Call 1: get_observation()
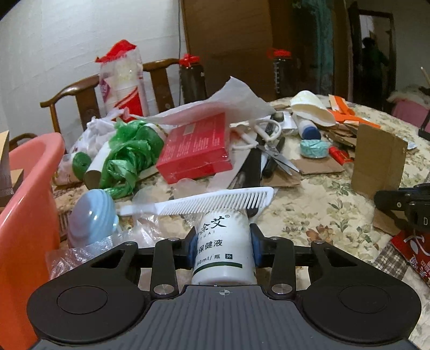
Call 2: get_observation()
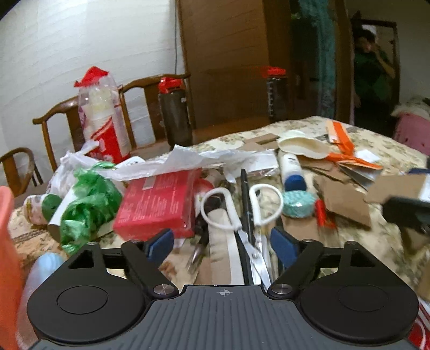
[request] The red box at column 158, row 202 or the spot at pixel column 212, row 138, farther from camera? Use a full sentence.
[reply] Ranking the red box at column 158, row 202 and the spot at pixel column 212, row 138 by depth, the farther comes out as the spot at pixel column 212, row 138.
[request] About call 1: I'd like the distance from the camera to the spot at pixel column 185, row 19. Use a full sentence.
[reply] From the lens, the spot at pixel column 185, row 19 is about 111.3 centimetres away.
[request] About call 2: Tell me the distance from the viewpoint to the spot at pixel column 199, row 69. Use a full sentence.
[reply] From where the picture was taken, the spot at pixel column 199, row 69 is about 117.3 centimetres away.
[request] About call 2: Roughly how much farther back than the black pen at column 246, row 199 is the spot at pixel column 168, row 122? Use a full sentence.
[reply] Seen from the camera, the spot at pixel column 168, row 122 lies further off than the black pen at column 246, row 199 by about 23.6 centimetres.
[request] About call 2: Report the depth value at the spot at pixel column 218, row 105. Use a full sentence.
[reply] From the lens, the spot at pixel column 218, row 105 is about 114.3 centimetres away.
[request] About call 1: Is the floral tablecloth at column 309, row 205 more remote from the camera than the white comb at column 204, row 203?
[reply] yes
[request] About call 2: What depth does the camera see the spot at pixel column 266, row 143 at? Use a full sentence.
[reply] Seen from the camera, the spot at pixel column 266, row 143 lies at a depth of 40.4 centimetres.
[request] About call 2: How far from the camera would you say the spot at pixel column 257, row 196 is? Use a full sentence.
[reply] The spot at pixel column 257, row 196 has a depth from the camera of 26.4 centimetres.
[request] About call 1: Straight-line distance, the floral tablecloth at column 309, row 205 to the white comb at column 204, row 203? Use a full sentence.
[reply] A string stretched from the floral tablecloth at column 309, row 205 to the white comb at column 204, row 203 would measure 11.1 centimetres.
